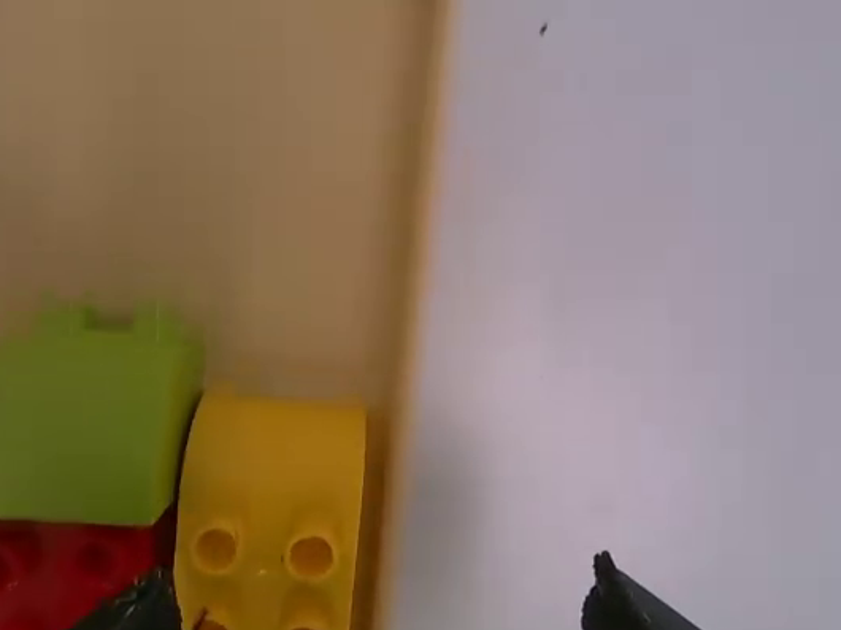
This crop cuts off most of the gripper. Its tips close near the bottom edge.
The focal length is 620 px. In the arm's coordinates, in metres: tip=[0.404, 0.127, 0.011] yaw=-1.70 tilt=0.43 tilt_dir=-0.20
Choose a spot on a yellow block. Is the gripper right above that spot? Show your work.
Yellow block: at (276, 548)
Going straight down, the gripper lands at: (372, 541)
Error right in the image ≈ -0.017 m
Error up in the image ≈ 0.006 m
Image right, in the arm's axes = (cos(yaw), sin(yaw)) = (cos(-1.70), sin(-1.70)) = (-0.129, -0.992)
Image up, in the arm's axes = (-sin(yaw), cos(yaw)) = (0.992, -0.129)
Move = error right × image right + error up × image up = -0.017 × (-0.129, -0.992) + 0.006 × (0.992, -0.129) = (0.008, 0.016) m
New position = tip + move = (0.404, 0.127) + (0.008, 0.016) = (0.412, 0.143) m
Distance to move = √(0.008² + 0.016²) = 0.018 m
Lined up (within 0.02 m)? 0.018 < 0.02, so yes
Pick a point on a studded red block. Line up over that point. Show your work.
Studded red block: at (51, 589)
Going straight down, the gripper lands at: (372, 541)
Error right in the image ≈ -0.056 m
Error up in the image ≈ -0.001 m
Image right, in the arm's axes = (cos(yaw), sin(yaw)) = (cos(-1.70), sin(-1.70)) = (-0.129, -0.992)
Image up, in the arm's axes = (-sin(yaw), cos(yaw)) = (0.992, -0.129)
Move = error right × image right + error up × image up = -0.056 × (-0.129, -0.992) + (-0.001) × (0.992, -0.129) = (0.006, 0.056) m
New position = tip + move = (0.404, 0.127) + (0.006, 0.056) = (0.410, 0.183) m
Distance to move = √(0.006² + 0.056²) = 0.056 m
Lined up before moving (within 0.02 m)? 0.056 ≥ 0.02, so no
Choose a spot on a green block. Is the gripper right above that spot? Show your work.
Green block: at (69, 414)
Going straight down, the gripper lands at: (372, 541)
Error right in the image ≈ -0.049 m
Error up in the image ≈ 0.029 m
Image right, in the arm's axes = (cos(yaw), sin(yaw)) = (cos(-1.70), sin(-1.70)) = (-0.129, -0.992)
Image up, in the arm's axes = (-sin(yaw), cos(yaw)) = (0.992, -0.129)
Move = error right × image right + error up × image up = -0.049 × (-0.129, -0.992) + 0.029 × (0.992, -0.129) = (0.035, 0.045) m
New position = tip + move = (0.404, 0.127) + (0.035, 0.045) = (0.439, 0.172) m
Distance to move = √(0.035² + 0.045²) = 0.057 m
Lined up (within 0.02 m)? 0.057 ≥ 0.02, so no
